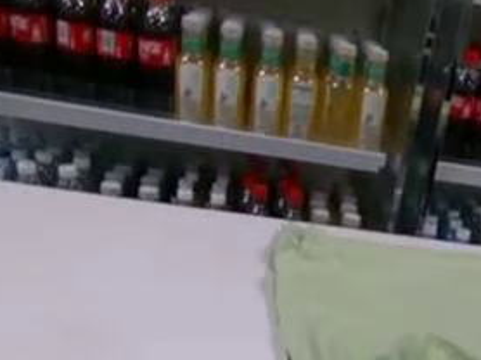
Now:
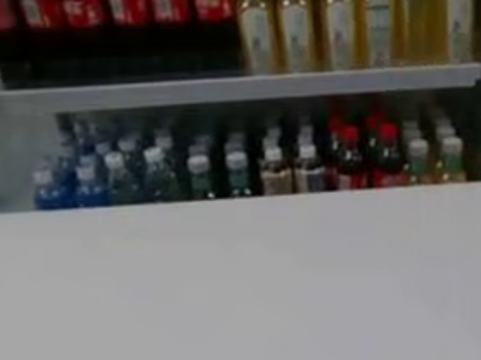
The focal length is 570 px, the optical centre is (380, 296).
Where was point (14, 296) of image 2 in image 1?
out of view
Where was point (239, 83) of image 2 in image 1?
[166, 125]
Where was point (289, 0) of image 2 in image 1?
[225, 64]
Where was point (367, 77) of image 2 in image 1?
[284, 144]
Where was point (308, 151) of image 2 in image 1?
[219, 198]
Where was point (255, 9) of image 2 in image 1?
[193, 64]
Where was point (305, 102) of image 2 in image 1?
[225, 156]
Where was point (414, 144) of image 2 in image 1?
[317, 212]
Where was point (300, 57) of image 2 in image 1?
[226, 114]
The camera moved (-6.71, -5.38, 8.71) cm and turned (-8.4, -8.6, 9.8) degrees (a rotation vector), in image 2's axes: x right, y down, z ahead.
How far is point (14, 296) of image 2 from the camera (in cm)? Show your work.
In image 1: out of view, so can't triangulate
Depth: about 31.9 cm
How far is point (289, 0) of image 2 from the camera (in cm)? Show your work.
In image 1: (225, 64)
Lens distortion: small
With the camera's turn undone = (225, 64) rotated by (8.4, 8.6, -9.8) degrees = (261, -5)
Shift in x = 261 - 289 = -28 px
Pixels from centre = 261 - 380 = -119 px
Depth = (focal length * move right - pixels from centre * move ahead) / shift = (570 * (-6.71) - (-119) * 8.71) / (-28) = (-3824.7 - (-1036.49)) / (-28) = -2788.21 / (-28) = 99.6 cm
